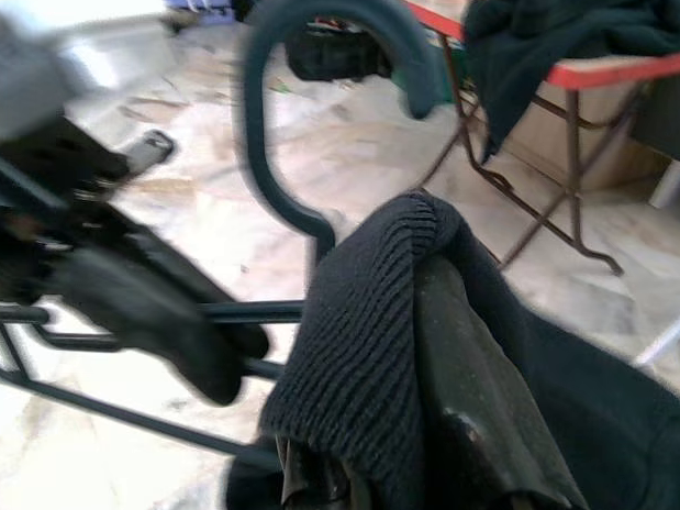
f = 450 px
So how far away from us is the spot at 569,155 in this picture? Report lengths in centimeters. It's 83.6 cm away.
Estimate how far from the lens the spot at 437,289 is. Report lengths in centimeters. Estimated at 7.1 cm.
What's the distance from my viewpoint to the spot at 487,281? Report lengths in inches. 3.7 in or so.
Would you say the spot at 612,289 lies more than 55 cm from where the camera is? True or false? true
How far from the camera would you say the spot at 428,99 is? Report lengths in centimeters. Close to 9.8 cm.
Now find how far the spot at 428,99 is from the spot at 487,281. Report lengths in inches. Straight line: 1.7 in.
